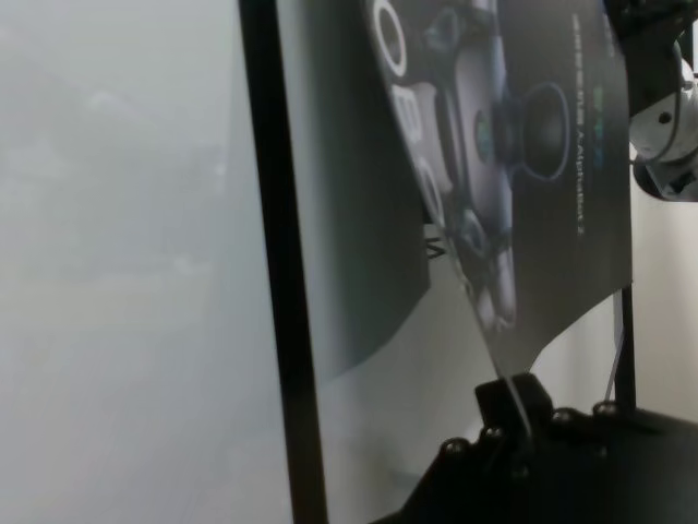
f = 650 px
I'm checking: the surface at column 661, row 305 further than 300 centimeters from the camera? No
